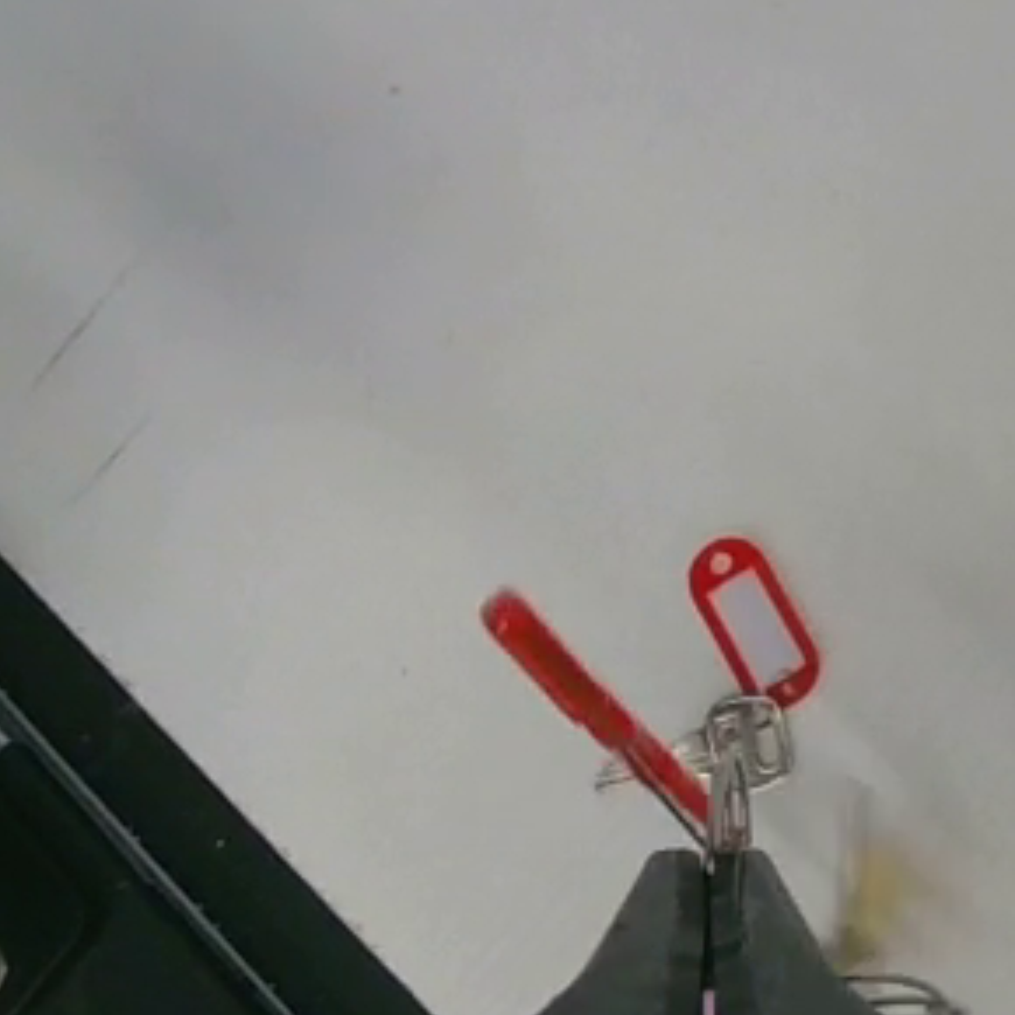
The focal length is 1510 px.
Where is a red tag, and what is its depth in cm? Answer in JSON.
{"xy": [736, 586], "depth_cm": 39.9}
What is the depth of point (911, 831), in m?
0.377
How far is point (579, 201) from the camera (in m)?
0.432
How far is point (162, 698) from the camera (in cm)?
43.9
